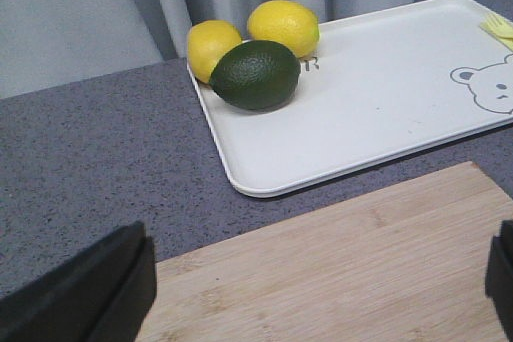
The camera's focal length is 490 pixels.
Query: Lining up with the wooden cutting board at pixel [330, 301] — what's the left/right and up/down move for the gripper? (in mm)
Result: Aiming the tool tip at the wooden cutting board at pixel [330, 301] without moving forward requires 8 millimeters to the right and 123 millimeters down.
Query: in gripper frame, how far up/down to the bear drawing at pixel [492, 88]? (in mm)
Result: In the gripper frame, the vertical correction needed to align with the bear drawing at pixel [492, 88] is 52 millimeters down.
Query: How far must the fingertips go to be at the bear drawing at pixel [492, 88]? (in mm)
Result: The gap between the jaw tips and the bear drawing at pixel [492, 88] is about 426 millimeters.
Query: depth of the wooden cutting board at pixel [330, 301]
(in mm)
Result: The wooden cutting board at pixel [330, 301] lies at roughly 298 millimeters from the camera.
